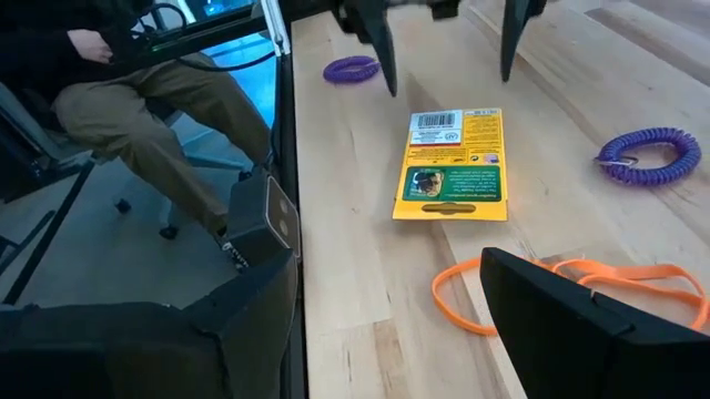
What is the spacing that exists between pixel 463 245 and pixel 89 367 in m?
0.205

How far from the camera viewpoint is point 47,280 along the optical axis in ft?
4.917

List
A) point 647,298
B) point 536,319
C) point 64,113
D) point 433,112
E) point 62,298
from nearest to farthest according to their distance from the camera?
point 536,319 → point 647,298 → point 433,112 → point 64,113 → point 62,298

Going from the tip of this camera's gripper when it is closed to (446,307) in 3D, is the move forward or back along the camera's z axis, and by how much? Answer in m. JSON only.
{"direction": "forward", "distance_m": 0.083}

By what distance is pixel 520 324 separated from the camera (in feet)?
0.278

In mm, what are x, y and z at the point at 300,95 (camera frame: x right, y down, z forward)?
(-68, -111, 385)

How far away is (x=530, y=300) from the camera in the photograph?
0.264 ft

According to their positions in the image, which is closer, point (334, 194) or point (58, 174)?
point (334, 194)

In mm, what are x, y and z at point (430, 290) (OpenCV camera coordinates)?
(39, 53, 205)

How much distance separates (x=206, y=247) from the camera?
55.11 inches

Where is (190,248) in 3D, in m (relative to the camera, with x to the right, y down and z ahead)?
(-0.690, 0.202, 1.419)

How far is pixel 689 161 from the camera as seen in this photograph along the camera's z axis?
21.4cm

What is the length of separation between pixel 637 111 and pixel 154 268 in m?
1.561

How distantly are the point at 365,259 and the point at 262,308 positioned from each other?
0.155 m

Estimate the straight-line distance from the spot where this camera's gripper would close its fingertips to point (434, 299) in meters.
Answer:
0.101

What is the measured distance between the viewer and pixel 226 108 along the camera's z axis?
1250mm

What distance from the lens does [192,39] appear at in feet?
1.757

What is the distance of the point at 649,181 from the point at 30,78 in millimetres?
1265

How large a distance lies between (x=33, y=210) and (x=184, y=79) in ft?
4.833

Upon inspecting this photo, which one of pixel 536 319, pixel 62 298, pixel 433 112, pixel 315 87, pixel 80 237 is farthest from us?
pixel 80 237

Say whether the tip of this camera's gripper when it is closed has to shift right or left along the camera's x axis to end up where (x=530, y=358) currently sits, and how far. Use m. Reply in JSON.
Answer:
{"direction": "right", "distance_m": 0.028}

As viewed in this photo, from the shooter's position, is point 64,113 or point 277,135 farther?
point 64,113

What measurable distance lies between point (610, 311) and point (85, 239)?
2.037m

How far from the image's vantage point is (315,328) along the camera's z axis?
0.206m

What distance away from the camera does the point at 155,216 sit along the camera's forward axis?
160.2cm

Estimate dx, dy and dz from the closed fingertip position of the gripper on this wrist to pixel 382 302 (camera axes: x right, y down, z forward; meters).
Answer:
(0.001, 0.042, 0.098)

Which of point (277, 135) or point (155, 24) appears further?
point (155, 24)
